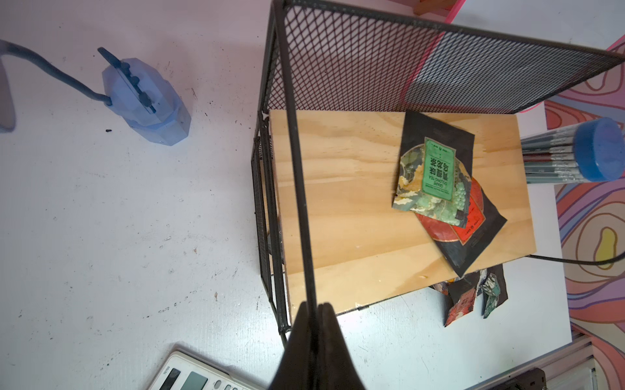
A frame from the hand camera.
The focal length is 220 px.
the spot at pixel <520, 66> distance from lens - 16.8 cm
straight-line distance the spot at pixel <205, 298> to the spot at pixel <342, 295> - 20.9 cm
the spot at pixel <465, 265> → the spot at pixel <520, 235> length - 9.2 cm
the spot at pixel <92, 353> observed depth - 24.7 cm
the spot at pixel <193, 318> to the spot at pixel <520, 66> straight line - 41.2 cm
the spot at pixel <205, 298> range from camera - 28.5 cm
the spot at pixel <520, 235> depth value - 23.8 cm
